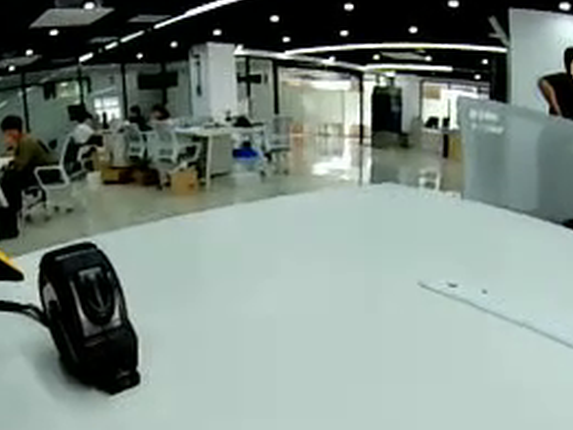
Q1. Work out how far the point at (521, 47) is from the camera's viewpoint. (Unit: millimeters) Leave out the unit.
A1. 4283

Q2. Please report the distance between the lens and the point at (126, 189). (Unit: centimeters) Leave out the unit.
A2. 501.8

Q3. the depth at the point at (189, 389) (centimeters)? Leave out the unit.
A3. 27.2

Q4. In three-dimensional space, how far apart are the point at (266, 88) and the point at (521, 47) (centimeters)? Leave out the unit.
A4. 316.9

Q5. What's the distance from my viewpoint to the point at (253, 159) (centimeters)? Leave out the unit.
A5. 526.3

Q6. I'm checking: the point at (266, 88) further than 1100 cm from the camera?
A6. no

